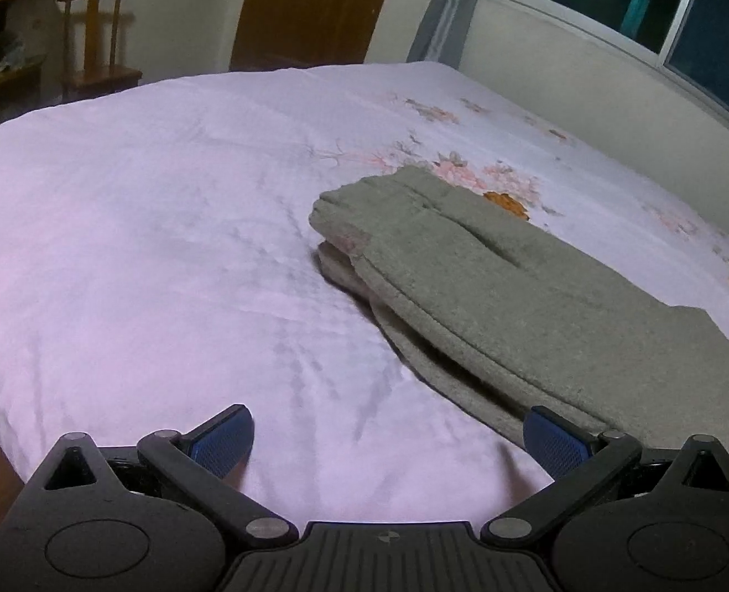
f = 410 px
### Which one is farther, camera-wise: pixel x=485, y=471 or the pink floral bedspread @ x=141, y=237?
the pink floral bedspread @ x=141, y=237

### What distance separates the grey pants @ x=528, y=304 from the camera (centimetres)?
19.3 centimetres

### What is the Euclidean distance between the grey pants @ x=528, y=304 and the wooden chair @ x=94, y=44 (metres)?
1.834 metres

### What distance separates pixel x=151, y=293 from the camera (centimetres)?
17.8 centimetres

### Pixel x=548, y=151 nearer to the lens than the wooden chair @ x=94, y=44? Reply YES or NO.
YES

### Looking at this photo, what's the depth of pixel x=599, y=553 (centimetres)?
4.7 centimetres

